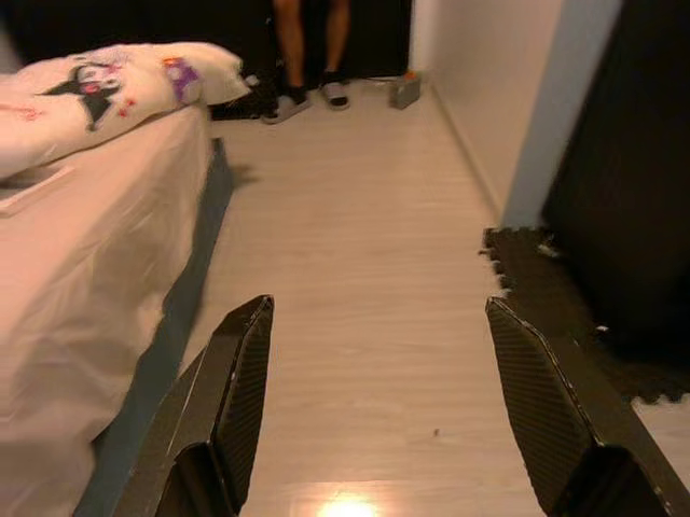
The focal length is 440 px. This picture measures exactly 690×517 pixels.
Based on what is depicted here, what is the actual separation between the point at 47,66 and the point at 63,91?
145mm

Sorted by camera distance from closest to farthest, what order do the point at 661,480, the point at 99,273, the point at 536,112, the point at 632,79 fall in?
the point at 661,480 < the point at 99,273 < the point at 632,79 < the point at 536,112

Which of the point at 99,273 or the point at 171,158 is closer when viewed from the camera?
the point at 99,273

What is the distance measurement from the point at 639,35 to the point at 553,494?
1068 mm

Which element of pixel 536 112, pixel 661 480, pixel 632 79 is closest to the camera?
pixel 661 480

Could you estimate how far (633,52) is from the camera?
0.89 metres

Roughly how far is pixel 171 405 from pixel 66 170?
1.02 m

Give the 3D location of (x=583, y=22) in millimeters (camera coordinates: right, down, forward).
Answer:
(502, -491, 930)

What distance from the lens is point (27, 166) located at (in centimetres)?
94.1

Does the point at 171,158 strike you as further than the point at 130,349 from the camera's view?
Yes

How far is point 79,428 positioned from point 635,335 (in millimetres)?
1058

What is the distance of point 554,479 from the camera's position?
7.9 cm

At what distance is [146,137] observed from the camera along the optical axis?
1.05m

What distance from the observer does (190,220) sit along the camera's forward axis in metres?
1.07

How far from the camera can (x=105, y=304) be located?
29.09 inches

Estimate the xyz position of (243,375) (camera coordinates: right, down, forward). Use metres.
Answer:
(-0.019, 0.022, 0.082)

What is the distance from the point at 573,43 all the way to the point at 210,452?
1.14 m

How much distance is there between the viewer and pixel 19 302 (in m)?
0.65

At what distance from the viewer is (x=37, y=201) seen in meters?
0.85

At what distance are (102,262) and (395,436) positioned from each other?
641mm

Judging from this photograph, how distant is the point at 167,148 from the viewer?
1.03 meters

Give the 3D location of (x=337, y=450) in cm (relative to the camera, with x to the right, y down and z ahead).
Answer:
(-1.4, 39.2, 88.3)

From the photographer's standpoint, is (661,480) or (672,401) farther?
(672,401)
